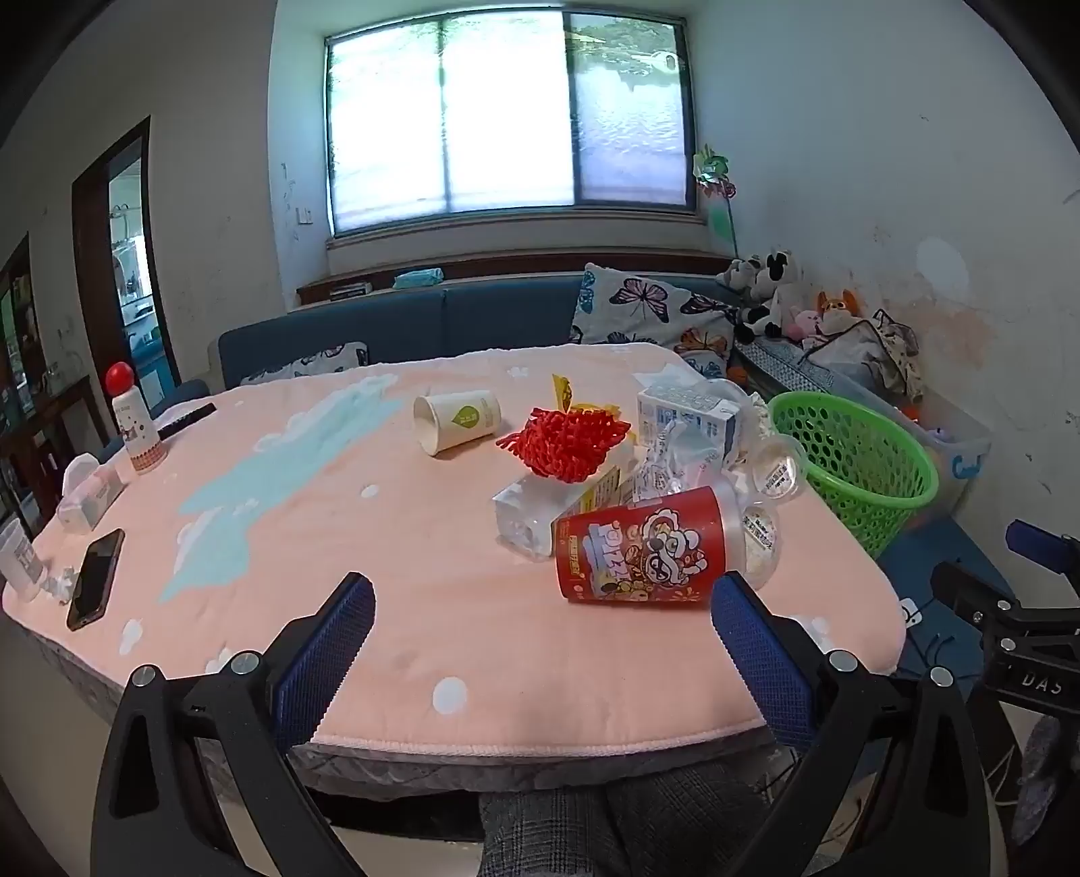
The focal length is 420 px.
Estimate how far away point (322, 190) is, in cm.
167.3
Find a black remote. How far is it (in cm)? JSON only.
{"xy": [186, 419], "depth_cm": 60.4}
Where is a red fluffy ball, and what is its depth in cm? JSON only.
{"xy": [568, 442], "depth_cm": 29.1}
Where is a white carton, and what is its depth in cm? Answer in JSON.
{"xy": [689, 412], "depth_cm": 38.4}
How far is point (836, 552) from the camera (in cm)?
28.7
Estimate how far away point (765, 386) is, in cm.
128.1
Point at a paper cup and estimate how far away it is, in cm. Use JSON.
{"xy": [456, 422], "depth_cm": 43.1}
